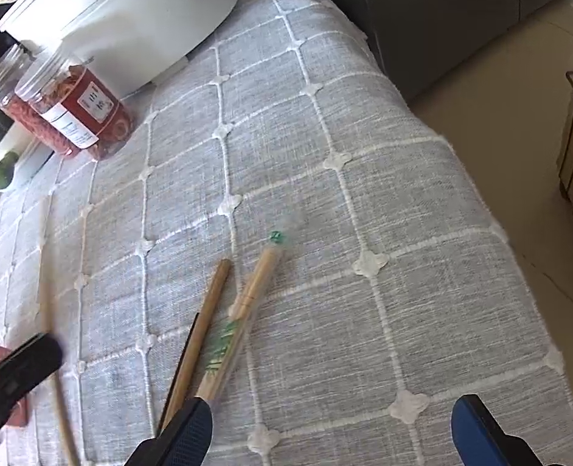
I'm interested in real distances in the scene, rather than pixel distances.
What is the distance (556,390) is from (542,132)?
53.9 centimetres

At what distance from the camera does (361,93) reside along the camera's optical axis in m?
0.232

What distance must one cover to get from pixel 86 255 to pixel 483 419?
29.7cm

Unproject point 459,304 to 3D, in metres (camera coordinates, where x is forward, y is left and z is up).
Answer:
(0.151, -0.076, -0.030)

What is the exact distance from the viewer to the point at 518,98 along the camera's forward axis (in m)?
0.540

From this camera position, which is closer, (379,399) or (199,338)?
(379,399)

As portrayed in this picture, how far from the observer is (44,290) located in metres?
0.289

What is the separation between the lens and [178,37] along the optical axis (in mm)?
319

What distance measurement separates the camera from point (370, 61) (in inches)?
10.20

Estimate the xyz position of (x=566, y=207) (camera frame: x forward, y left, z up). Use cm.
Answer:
(43.0, -39.5, 5.6)

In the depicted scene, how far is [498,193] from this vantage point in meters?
0.481

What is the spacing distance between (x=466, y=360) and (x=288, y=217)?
0.121 metres

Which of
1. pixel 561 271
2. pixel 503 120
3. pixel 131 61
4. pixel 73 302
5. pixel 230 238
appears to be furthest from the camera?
pixel 503 120

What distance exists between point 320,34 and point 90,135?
21.4 centimetres

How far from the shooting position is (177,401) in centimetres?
18.1

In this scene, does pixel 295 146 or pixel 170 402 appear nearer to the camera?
pixel 170 402

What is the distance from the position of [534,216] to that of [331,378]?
17.49 inches

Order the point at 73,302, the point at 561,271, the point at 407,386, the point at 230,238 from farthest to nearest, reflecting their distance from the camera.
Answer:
the point at 561,271
the point at 73,302
the point at 230,238
the point at 407,386

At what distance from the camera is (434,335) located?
14.9 cm

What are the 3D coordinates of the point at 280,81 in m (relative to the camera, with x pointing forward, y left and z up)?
(0.273, 0.008, 0.118)

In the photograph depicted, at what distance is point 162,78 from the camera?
34.7 centimetres

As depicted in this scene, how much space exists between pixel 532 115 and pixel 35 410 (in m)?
0.763

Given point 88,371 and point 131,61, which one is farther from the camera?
point 131,61
